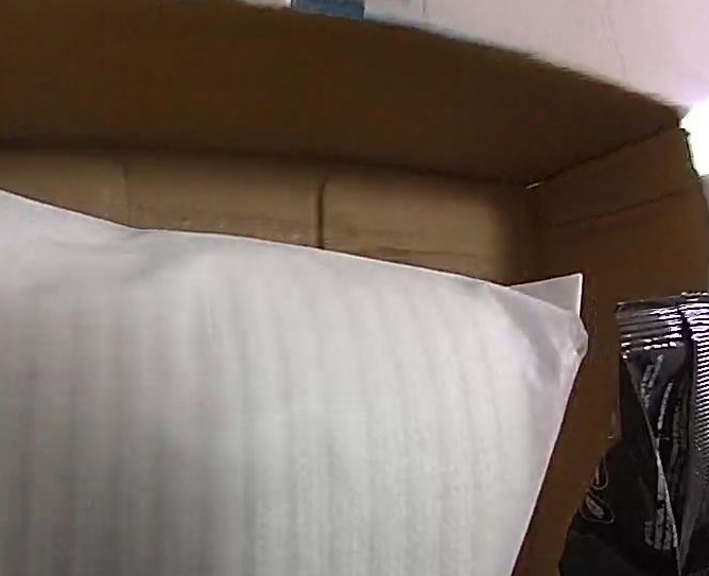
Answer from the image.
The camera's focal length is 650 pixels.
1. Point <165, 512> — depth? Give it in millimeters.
68
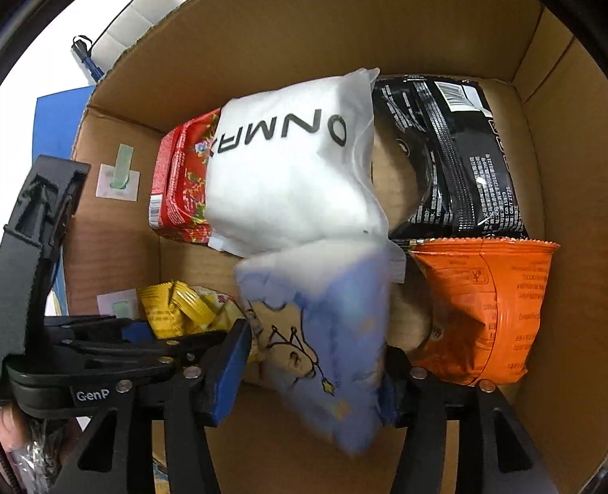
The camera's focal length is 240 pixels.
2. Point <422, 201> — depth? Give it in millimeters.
97
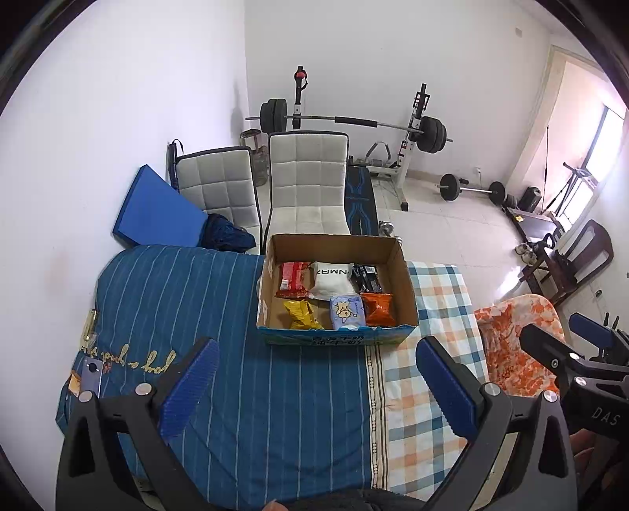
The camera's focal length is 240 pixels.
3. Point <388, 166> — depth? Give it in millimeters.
2043
